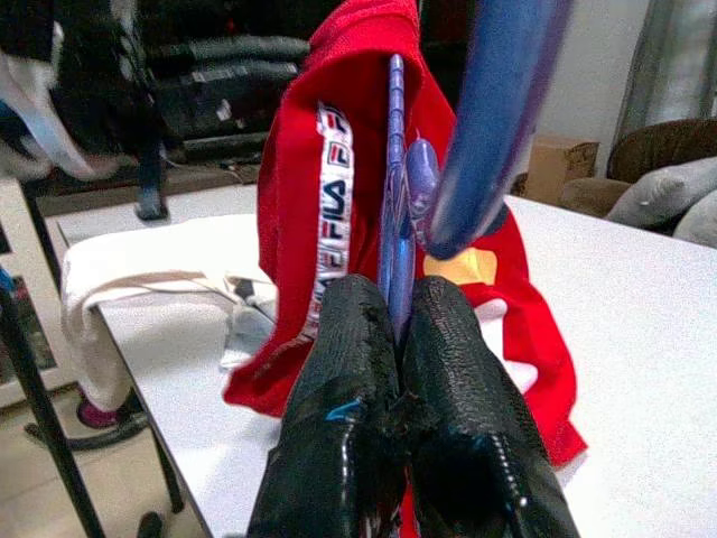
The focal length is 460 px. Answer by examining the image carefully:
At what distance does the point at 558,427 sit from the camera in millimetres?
295

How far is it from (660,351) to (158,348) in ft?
1.55

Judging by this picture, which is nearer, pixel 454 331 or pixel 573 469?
pixel 454 331

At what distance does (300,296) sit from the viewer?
0.655ft

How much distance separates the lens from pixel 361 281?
85 mm

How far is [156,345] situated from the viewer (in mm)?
444

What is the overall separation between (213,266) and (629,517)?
0.47m

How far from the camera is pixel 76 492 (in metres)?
0.76

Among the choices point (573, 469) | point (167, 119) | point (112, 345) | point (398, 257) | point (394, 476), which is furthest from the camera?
point (112, 345)

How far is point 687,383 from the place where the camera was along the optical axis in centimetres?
37.7

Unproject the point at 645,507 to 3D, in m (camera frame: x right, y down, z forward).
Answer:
(0.173, 0.145, 0.275)

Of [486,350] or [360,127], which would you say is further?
[360,127]

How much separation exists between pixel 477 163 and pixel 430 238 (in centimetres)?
1.3

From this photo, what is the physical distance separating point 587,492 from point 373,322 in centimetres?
28.7

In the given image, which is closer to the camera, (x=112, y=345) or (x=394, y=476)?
(x=394, y=476)

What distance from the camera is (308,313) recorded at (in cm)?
20.4

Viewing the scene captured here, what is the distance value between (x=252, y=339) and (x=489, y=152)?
37.5 cm

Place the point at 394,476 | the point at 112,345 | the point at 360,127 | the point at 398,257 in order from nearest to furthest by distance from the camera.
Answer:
the point at 394,476, the point at 398,257, the point at 360,127, the point at 112,345

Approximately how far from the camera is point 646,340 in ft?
1.42

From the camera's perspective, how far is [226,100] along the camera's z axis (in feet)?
0.76

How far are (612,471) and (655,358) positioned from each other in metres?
0.16

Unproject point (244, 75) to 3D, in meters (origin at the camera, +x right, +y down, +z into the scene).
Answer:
(-0.056, -0.094, 0.224)

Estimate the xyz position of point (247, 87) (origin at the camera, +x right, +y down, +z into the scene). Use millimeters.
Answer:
(-56, -90, 227)
